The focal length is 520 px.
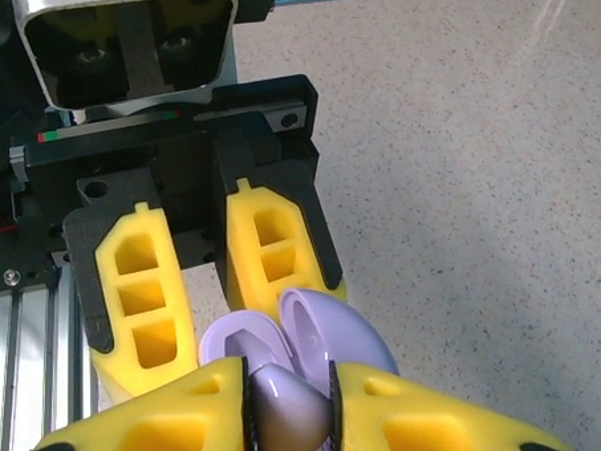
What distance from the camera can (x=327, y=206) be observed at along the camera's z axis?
49.6 centimetres

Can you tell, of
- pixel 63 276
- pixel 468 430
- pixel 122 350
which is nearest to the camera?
pixel 468 430

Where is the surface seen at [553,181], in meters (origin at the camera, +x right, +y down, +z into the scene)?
(0.254, -0.045, 0.523)

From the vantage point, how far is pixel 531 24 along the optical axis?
2.134 ft

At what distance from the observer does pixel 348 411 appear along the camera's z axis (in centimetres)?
7.3

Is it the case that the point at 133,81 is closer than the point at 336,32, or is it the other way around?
the point at 133,81

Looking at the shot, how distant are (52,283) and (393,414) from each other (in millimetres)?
430

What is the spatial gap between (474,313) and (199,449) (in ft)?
1.342

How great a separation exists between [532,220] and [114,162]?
0.446 meters

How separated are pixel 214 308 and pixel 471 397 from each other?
0.215m

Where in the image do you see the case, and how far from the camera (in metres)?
[238,338], 0.123 metres

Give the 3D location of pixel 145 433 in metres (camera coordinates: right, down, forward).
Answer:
(-0.021, 0.028, 0.072)

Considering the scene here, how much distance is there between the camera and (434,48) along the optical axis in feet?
2.030

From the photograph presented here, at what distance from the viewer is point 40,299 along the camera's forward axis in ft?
1.424

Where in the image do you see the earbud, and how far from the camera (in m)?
[291, 421], 0.083 m

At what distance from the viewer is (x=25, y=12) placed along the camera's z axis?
0.286ft

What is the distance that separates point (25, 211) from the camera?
15.6 cm

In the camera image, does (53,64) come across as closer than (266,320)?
Yes

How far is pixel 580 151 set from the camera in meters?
0.545
